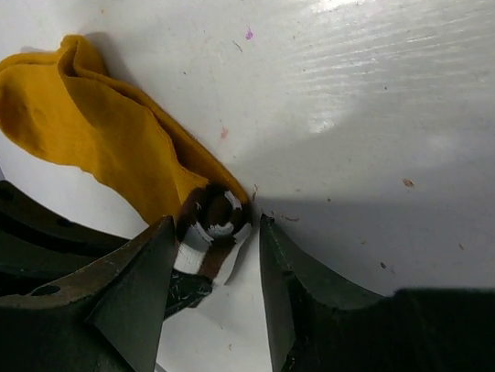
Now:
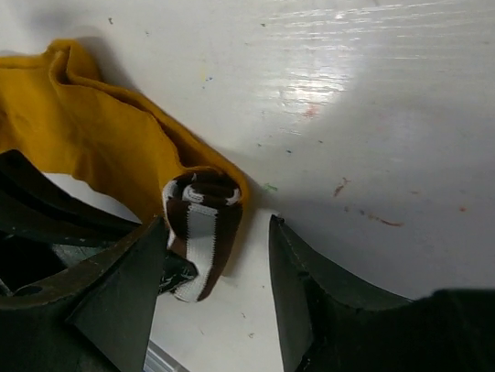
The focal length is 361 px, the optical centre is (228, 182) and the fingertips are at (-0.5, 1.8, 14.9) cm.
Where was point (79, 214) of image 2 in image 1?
[84, 241]
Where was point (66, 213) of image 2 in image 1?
[71, 242]
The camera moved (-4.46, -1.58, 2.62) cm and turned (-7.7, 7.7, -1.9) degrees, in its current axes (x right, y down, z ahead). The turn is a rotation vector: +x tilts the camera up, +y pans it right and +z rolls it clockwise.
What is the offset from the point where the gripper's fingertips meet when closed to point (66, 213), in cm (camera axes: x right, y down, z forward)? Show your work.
In image 1: (71, 242)
Lens distortion: small
With the camera's turn undone = (71, 242) rotated by (7.7, -7.7, 1.9) degrees = (11, 189)
Disparity in x = 11 − 66 = -55 px
Pixels from centre = 11 − 228 = -217 px
Depth = (focal length × move right − pixels from centre × move ahead) / disparity = (361 × (-4.46) − (-217) × 2.62) / (-55) = (-1610.06 − (-568.54)) / (-55) = -1041.52 / (-55) = 18.9 cm
Right of the camera = (x − centre x) × depth / focal length = (66 − 228) × 18.9 / 361 = -8.5 cm
Down from the camera = (y − centre y) × depth / focal length = (213 − 182) × 18.9 / 361 = 1.6 cm
Offset = (right, down, depth) − fingertips = (-8.5, 1.6, 18.9) − (-0.5, 1.8, 14.9) = (-8.0, -0.2, 4.0) cm
If I closed now, would that point be between the fingertips? no
